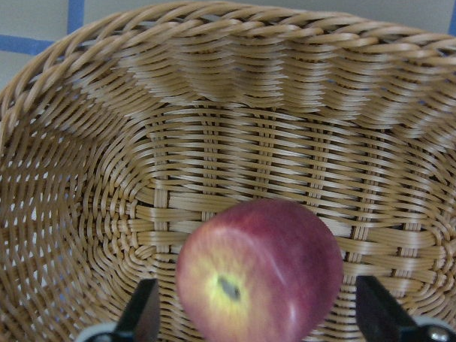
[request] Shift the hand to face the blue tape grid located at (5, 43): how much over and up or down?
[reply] Left by 155 mm / up by 126 mm.
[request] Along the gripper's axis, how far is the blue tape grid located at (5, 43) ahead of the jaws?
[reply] 75 mm.
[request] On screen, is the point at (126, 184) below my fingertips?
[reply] No.
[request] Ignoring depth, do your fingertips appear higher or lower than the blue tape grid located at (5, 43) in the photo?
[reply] Lower.
